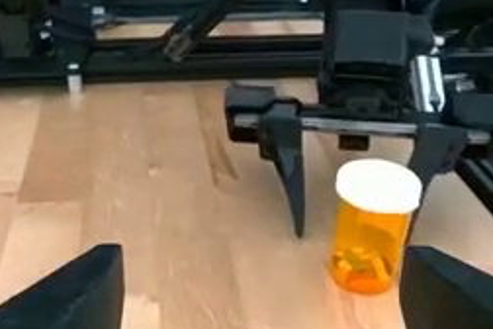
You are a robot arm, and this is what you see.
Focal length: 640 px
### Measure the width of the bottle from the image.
about 4.1 cm

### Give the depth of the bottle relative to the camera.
about 34.2 cm

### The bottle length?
about 7.8 cm

